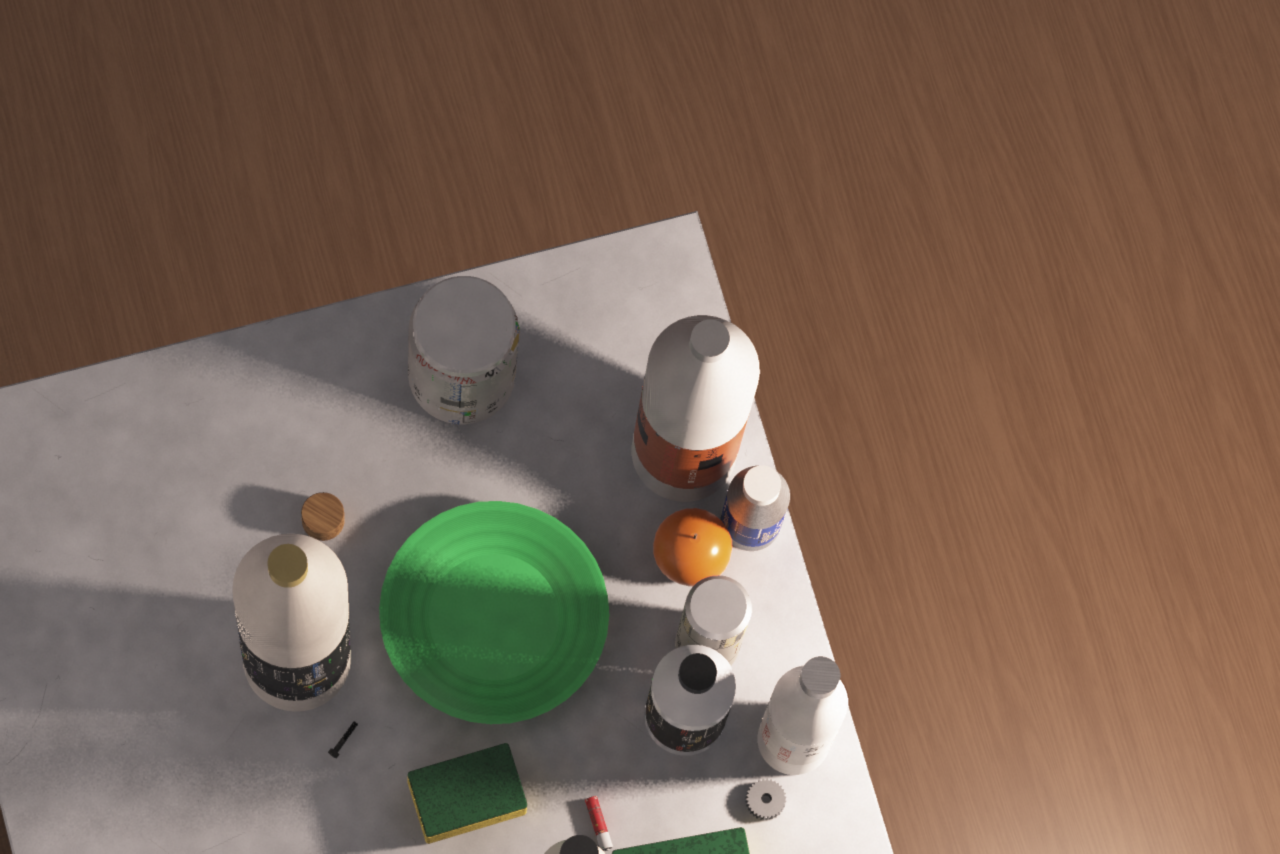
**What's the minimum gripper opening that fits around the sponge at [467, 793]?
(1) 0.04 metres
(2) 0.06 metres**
2

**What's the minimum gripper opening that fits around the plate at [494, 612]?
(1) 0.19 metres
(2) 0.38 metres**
1

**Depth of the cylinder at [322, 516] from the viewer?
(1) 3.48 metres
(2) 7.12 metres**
1

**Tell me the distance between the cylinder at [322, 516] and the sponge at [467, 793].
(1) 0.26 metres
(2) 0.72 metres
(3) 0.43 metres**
1

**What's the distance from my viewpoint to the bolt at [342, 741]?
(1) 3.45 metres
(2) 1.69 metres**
1

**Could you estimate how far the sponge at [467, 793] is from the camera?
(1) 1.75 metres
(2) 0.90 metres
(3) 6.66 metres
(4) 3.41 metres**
4

